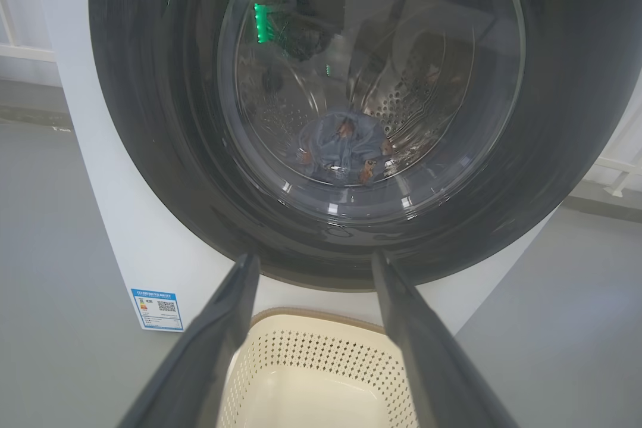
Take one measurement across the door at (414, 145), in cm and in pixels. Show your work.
True size ≈ 46.7 cm
Opposite edges: (124, 145), (605, 145)
Size in pixels = 605 − 124 = 481 px
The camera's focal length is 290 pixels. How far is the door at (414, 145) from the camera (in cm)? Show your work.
Distance from the camera = focal length × true size ÷ size in pixels = 290 × 46.7 ÷ 481 = 28.2 cm
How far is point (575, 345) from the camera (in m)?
0.647
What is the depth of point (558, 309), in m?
0.734
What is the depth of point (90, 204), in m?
0.707
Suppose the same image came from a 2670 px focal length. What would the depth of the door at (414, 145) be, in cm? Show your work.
Distance from the camera = focal length × true size ÷ size in pixels = 2670 × 46.7 ÷ 481 = 259.2 cm
